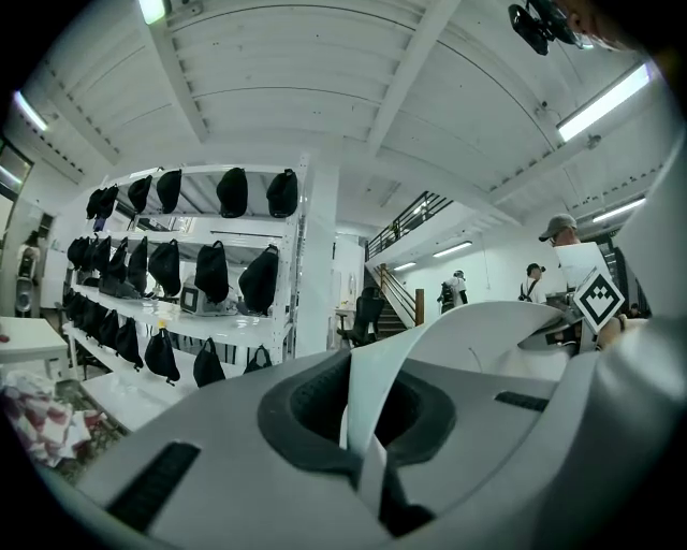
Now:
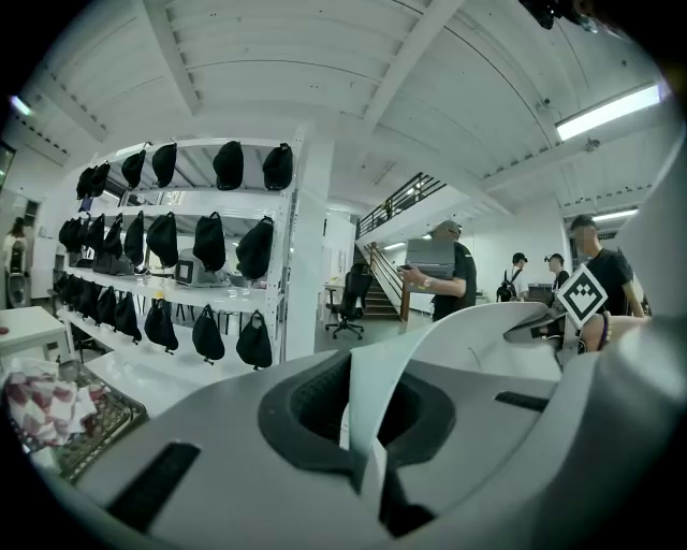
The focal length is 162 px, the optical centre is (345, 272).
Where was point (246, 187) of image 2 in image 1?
[253, 214]
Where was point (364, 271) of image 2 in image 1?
[375, 295]
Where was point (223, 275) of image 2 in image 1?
[229, 303]
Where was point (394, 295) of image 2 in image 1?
[407, 317]
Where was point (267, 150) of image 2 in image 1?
[271, 177]
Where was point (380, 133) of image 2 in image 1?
[384, 155]
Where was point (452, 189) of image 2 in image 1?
[459, 205]
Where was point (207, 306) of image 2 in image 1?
[209, 340]
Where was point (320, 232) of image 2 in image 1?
[329, 256]
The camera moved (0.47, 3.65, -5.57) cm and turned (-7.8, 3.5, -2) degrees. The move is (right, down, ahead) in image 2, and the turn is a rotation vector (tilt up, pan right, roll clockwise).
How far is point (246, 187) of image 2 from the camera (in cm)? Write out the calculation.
Same point in image 1: (253, 214)
Lens distortion: too large to triangulate
Depth by eye ~ 113.0 cm
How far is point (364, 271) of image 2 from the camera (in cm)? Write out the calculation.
Same point in image 1: (375, 295)
Lens distortion: small
With the camera's turn undone = (375, 295) rotated by (7.8, -3.5, 2) degrees = (364, 274)
Shift in y = 274 - 271 = 3 px, too small to triangulate
Depth by eye ~ 234.1 cm
